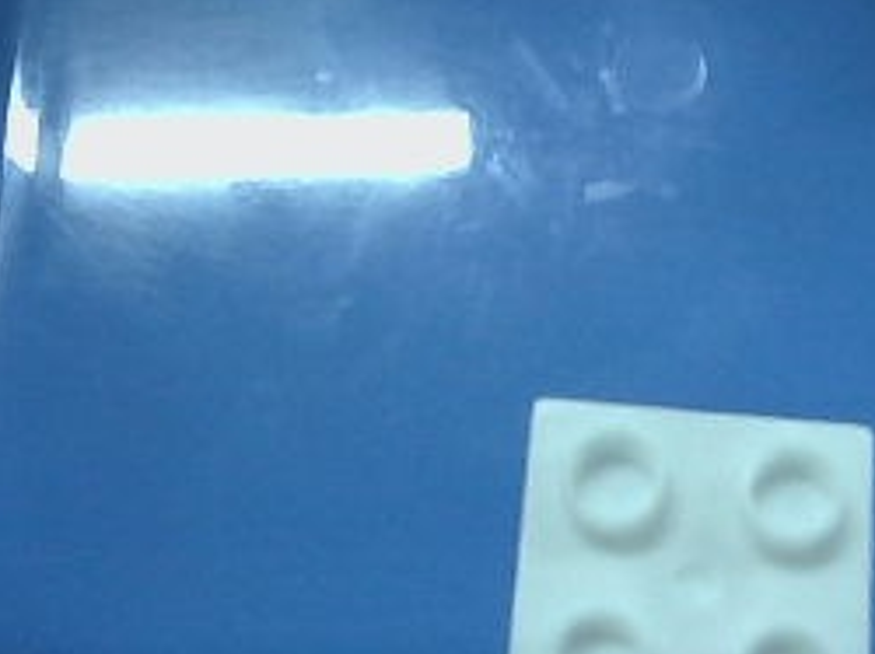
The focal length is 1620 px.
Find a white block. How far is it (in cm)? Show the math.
Pixel: (694, 547)
Edges: (518, 576), (870, 608)
Apparent size = √((870 - 518)² + (608 - 576)²) = 353 px
Real size ≈ 3.1 cm
Distance = focal length × real size / apparent size = 1620 × 3.1 / 353 = 14.2 cm
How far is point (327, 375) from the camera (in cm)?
25.2
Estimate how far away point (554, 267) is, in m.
0.260
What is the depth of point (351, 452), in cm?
24.8
